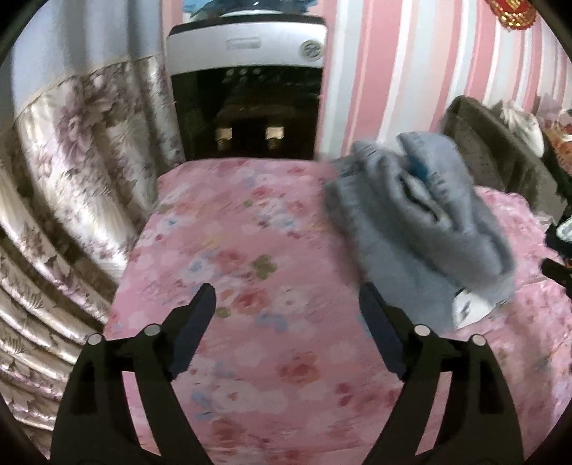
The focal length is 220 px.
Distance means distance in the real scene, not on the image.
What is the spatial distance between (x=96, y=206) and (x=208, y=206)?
231 millimetres

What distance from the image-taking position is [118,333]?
0.547 ft

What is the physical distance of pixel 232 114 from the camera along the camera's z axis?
47.5 centimetres

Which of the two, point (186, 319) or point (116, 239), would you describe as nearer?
point (186, 319)

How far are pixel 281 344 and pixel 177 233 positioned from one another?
190 millimetres

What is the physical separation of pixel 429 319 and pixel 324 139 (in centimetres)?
81.9

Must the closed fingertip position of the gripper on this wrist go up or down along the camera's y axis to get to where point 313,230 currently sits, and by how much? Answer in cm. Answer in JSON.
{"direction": "up", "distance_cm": 3.4}

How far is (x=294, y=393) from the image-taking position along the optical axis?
151mm

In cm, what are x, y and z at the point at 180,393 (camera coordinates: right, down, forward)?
(-9.4, 14.5, 13.9)

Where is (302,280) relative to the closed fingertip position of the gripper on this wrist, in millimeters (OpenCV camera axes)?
(19, 19, 101)

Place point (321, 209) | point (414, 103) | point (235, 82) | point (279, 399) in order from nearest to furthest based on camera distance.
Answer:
point (279, 399)
point (321, 209)
point (235, 82)
point (414, 103)

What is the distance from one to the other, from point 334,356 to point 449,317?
0.11 metres

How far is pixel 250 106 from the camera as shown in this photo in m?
0.46

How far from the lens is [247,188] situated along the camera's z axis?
334mm

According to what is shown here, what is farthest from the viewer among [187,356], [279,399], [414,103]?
[414,103]

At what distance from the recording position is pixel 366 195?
0.824ft

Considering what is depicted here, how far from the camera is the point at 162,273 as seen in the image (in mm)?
224

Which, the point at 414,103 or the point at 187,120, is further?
the point at 414,103

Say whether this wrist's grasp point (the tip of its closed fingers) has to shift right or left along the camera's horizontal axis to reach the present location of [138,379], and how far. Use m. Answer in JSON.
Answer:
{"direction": "left", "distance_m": 0.044}

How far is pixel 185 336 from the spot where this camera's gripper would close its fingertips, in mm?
71

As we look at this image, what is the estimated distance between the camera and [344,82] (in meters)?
0.65

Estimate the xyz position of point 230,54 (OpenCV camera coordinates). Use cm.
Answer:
(-11.4, -36.5, 34.4)

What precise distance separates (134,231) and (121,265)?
0.08 m

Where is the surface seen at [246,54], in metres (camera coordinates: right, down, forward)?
(-0.080, -0.365, 0.347)

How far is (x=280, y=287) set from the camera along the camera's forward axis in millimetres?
225

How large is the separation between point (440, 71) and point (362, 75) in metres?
0.36

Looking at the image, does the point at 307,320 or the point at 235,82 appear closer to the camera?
the point at 307,320
